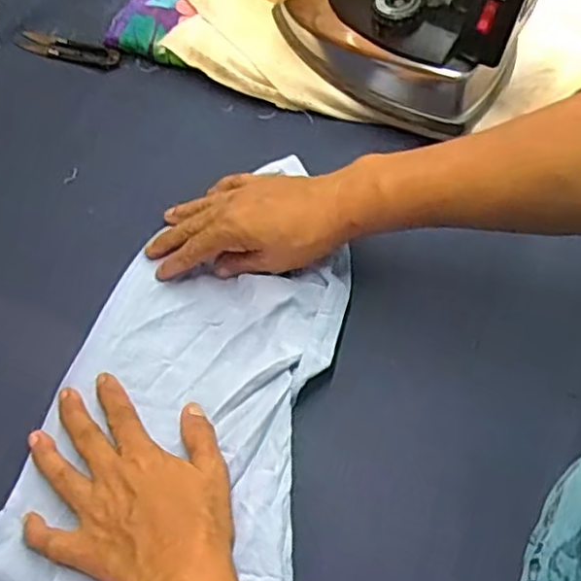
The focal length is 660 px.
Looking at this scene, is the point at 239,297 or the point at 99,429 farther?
the point at 239,297

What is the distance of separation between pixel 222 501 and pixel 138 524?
46 millimetres

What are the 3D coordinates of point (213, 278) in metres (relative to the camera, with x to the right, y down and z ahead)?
(-0.054, -0.009, 0.463)

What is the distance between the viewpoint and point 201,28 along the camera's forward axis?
554 mm

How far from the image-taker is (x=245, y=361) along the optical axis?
1.392 ft

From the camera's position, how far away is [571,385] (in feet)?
1.393

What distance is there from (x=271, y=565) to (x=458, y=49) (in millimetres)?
356

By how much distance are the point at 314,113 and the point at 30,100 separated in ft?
0.798

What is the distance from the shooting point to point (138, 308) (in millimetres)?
457

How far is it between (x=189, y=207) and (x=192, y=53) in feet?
0.493

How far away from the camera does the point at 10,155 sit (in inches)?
21.06

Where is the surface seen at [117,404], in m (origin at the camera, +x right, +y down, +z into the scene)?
(-0.109, 0.072, 0.414)

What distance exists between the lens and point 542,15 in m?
0.514

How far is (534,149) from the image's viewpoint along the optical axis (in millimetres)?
334

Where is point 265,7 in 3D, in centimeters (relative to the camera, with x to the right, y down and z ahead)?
(-2.1, -24.3, 56.7)

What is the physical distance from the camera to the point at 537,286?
44.4 centimetres

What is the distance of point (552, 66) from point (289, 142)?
0.208 m

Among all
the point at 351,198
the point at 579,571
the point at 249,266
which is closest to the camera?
the point at 579,571

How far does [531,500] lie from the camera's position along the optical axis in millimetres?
401

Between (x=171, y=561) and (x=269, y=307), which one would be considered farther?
(x=269, y=307)

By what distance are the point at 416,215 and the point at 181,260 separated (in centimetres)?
16.4

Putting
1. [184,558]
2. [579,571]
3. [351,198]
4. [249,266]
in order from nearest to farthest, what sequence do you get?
[579,571], [184,558], [351,198], [249,266]

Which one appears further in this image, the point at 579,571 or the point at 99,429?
the point at 99,429
